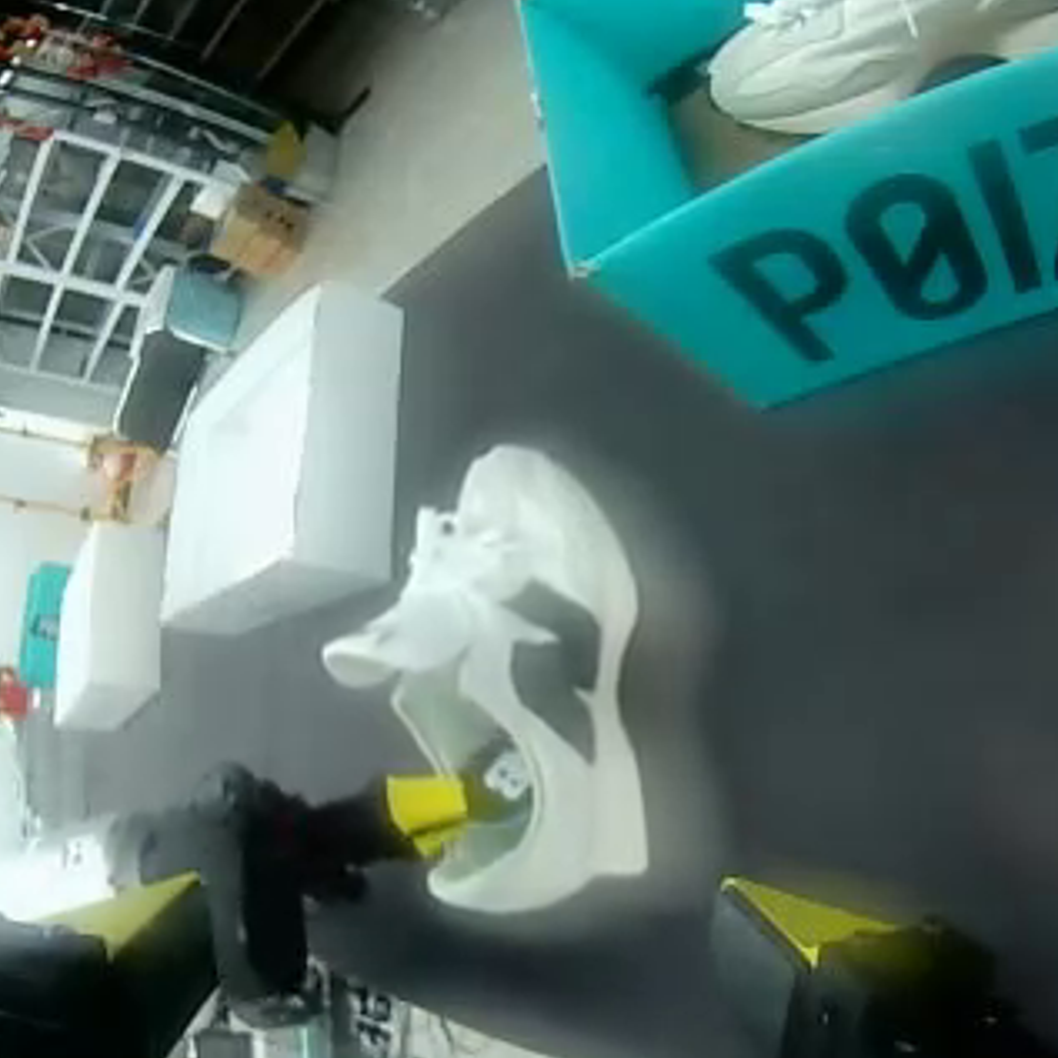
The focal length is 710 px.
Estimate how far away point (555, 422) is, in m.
0.485
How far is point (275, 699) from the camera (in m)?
0.768
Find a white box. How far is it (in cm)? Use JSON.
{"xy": [288, 445], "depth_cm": 59.1}
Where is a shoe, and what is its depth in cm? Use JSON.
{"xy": [498, 652], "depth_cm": 37.5}
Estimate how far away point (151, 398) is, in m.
1.632
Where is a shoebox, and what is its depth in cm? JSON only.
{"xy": [889, 208], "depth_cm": 19.6}
